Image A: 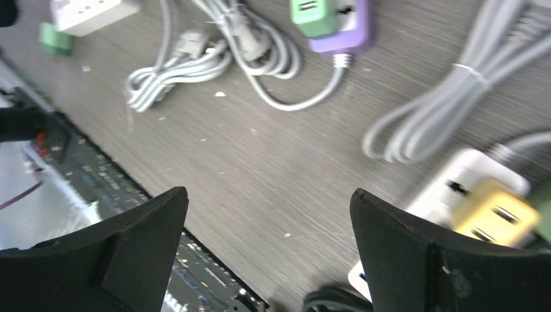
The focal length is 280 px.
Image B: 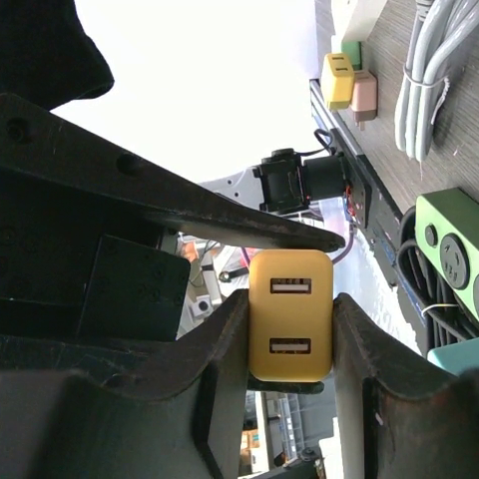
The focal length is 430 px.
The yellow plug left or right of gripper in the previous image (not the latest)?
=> right
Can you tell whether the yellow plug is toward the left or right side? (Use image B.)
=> right
